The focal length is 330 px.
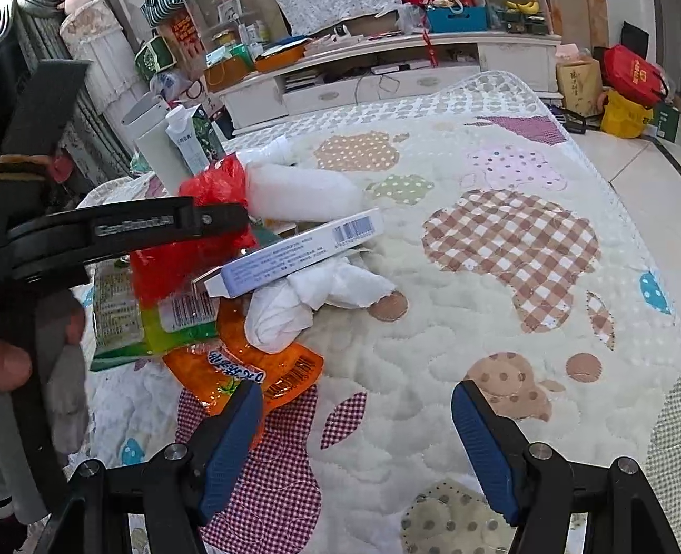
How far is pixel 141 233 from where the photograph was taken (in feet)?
0.35

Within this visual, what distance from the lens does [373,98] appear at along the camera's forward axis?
1.54 metres

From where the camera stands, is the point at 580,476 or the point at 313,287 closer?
the point at 580,476

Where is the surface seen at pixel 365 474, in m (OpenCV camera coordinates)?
(0.011, 0.093, 0.134)

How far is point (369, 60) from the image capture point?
59.94 inches

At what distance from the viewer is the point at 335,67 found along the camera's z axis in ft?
5.20

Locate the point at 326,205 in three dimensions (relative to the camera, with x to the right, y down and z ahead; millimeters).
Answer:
(-11, -55, 247)

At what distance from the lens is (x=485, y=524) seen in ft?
0.33

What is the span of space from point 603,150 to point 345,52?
133.5cm

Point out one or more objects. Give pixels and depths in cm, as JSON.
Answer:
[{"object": "white-blue box", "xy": [297, 255], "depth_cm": 18.0}, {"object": "orange wrapper", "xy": [244, 366], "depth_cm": 19.3}]

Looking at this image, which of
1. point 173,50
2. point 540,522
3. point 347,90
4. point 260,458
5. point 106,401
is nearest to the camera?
point 540,522

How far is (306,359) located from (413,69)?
1686mm

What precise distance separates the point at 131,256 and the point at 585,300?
274 millimetres

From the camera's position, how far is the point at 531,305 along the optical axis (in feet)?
0.55

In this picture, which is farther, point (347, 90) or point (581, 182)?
point (347, 90)

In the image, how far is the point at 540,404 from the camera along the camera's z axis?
13.0cm

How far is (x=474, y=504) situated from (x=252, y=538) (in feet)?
0.37

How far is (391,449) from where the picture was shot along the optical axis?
140 mm
